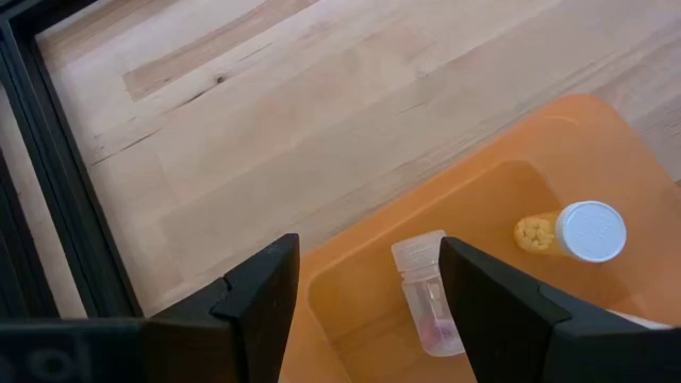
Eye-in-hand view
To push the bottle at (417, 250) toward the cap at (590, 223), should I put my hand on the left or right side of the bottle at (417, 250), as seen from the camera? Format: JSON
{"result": "left"}
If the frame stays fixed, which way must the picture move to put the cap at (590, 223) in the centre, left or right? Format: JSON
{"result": "left"}
